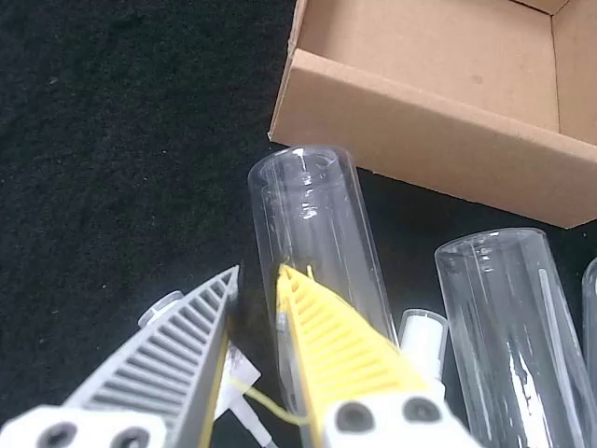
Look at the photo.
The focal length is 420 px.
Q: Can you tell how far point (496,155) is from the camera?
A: around 16.1 centimetres
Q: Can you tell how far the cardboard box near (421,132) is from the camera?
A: around 15.8 centimetres
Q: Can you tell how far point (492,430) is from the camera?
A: around 14.7 centimetres
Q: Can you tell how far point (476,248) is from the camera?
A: around 16.2 centimetres
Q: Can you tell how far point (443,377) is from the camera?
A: around 16.6 centimetres
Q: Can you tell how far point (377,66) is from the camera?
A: around 22.5 centimetres
